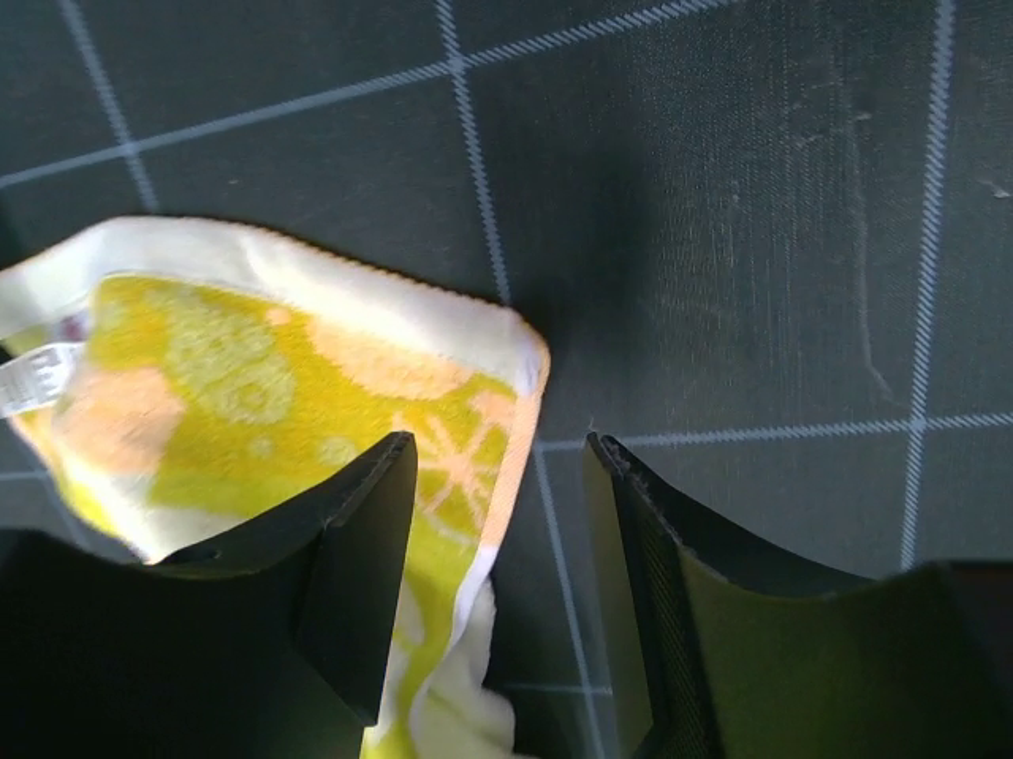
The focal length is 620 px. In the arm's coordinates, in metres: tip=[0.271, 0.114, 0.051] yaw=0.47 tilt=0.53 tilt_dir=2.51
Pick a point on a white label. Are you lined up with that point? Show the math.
White label: pixel (34, 380)
Where the gripper would land: (526, 401)
Gap right in the image ~ -0.167 m
Gap up in the image ~ -0.007 m, after correcting for the viewing angle (in raw pixels, the point is above the landing spot)
Image right, in the arm's axes = (cos(yaw), sin(yaw)) = (cos(0.47), sin(0.47)) = (0.892, 0.453)
Image up, in the arm's axes = (-sin(yaw), cos(yaw)) = (-0.453, 0.892)
Move = gap right * image right + gap up * image up = -0.167 * (0.892, 0.453) + (-0.007) * (-0.453, 0.892) = (-0.146, -0.082) m
Goal = tip + move = (0.271, 0.114) + (-0.146, -0.082) = (0.125, 0.032) m
Distance to move = sqrt((-0.146)**2 + (-0.082)**2) = 0.167 m
Lined up (within 0.02 m)? 0.167 >= 0.02, so no
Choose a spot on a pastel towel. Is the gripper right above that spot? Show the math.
Pastel towel: pixel (250, 356)
Where the gripper would land: (526, 401)
Gap right in the image ~ -0.085 m
Gap up in the image ~ 0.007 m
Image right, in the arm's axes = (cos(yaw), sin(yaw)) = (cos(0.47), sin(0.47)) = (0.892, 0.453)
Image up, in the arm's axes = (-sin(yaw), cos(yaw)) = (-0.453, 0.892)
Move = gap right * image right + gap up * image up = -0.085 * (0.892, 0.453) + 0.007 * (-0.453, 0.892) = (-0.079, -0.032) m
Goal = tip + move = (0.271, 0.114) + (-0.079, -0.032) = (0.192, 0.082) m
Distance to move = sqrt((-0.079)**2 + (-0.032)**2) = 0.085 m
Lined up (within 0.02 m)? 0.085 >= 0.02, so no
